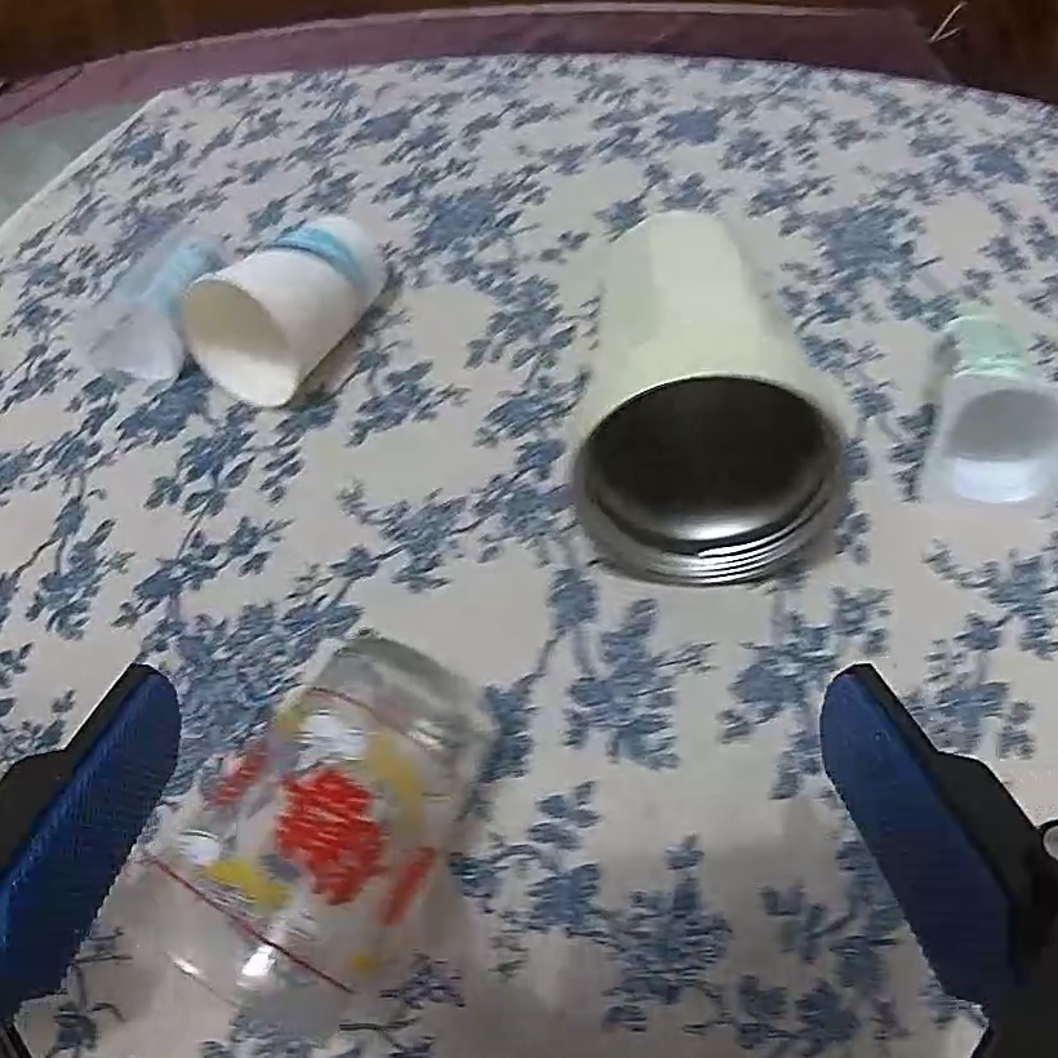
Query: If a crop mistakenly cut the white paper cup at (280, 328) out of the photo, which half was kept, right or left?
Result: Right.
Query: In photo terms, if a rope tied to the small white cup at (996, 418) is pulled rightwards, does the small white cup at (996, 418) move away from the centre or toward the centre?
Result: Away from the centre.
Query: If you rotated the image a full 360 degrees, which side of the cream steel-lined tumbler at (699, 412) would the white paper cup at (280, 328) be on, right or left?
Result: Left.
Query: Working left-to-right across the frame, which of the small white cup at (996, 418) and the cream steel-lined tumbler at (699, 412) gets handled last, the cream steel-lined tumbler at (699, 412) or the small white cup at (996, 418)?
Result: The small white cup.
